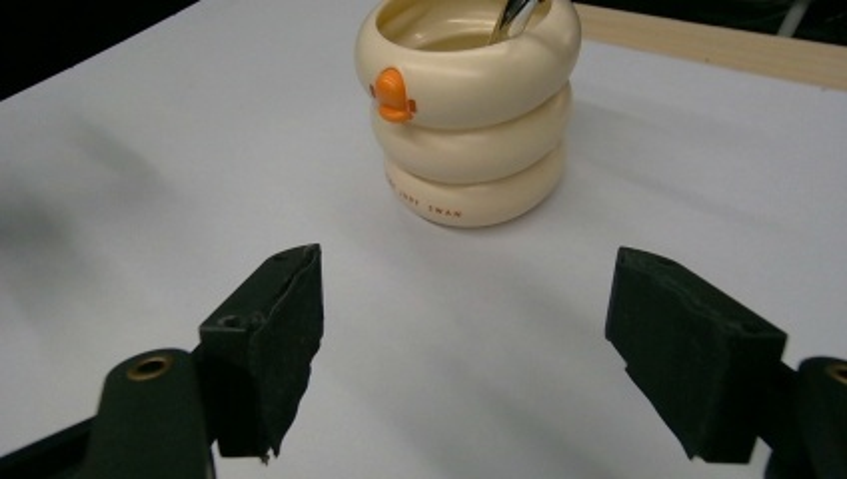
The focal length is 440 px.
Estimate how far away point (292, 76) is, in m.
0.369
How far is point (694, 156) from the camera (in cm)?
24.1
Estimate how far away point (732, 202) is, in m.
0.216
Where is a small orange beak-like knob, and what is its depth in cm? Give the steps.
Pixel: (390, 94)
Endpoints: (381, 73), (403, 122)
Size in the image = sqrt((403 - 381)^2 + (122 - 73)^2) = 54 px
Actual size: about 2.1 cm
Distance = focal length * actual size / size in the image = 440 * 2.1 / 54 = 17.1 cm
